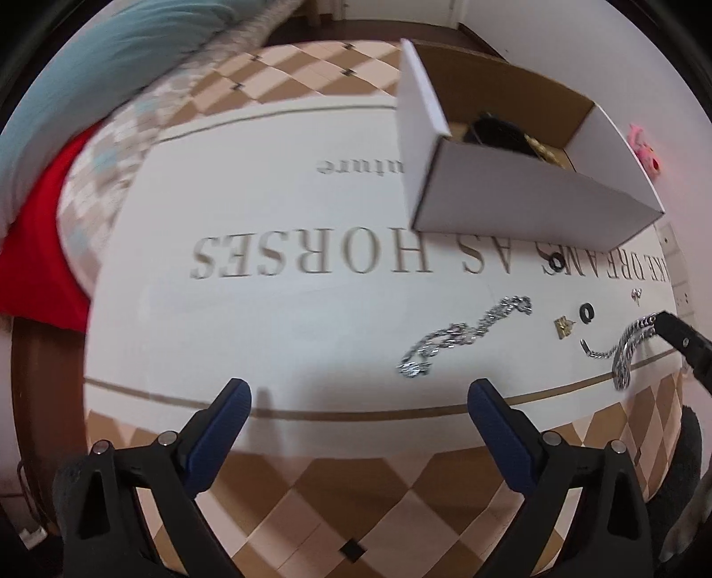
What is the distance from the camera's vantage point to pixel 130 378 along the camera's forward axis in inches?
4.95

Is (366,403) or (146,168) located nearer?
(366,403)

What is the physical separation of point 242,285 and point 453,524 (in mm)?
180

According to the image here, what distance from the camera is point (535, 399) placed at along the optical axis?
0.410 feet

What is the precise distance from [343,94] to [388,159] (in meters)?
0.10

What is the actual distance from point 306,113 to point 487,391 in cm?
23.1

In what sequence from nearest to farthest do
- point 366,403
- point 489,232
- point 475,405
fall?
1. point 475,405
2. point 366,403
3. point 489,232

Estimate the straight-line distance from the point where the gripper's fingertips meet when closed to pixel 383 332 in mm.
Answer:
24

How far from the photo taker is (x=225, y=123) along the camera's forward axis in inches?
7.29

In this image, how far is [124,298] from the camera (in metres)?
0.14

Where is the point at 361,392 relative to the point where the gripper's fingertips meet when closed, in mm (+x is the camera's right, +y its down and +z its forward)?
(2, 9, -3)

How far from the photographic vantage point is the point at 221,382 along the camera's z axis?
5.04 inches

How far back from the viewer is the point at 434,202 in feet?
0.41

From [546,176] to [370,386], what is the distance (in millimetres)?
131

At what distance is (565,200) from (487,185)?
5.0 cm

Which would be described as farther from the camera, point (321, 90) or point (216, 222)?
point (321, 90)

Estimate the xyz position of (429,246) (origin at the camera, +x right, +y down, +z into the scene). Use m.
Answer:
(0.040, -0.032, 0.150)

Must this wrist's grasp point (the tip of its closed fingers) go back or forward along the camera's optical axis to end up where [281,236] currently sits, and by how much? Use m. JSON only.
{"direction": "forward", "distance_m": 0.021}

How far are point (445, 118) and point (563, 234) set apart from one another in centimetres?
13.0

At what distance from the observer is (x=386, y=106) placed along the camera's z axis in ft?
0.61

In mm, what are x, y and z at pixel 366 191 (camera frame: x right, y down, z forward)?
(5, -69, 160)

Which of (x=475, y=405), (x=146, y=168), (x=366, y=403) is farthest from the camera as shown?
(x=146, y=168)

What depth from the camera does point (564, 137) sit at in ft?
0.54

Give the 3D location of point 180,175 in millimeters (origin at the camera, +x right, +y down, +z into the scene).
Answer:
(-144, -102, 169)

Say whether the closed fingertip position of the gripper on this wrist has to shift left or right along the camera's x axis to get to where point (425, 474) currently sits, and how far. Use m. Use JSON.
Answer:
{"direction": "right", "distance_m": 0.035}

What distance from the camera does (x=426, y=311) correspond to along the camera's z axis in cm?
13.9

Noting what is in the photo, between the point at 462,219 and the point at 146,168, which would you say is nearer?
the point at 462,219
